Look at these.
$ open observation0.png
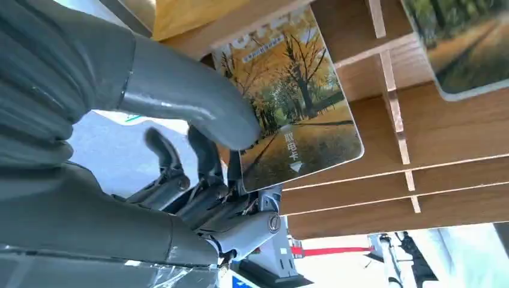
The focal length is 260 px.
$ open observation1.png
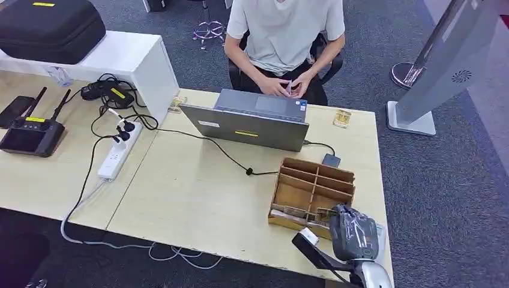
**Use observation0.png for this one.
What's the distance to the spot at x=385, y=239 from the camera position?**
180 centimeters.

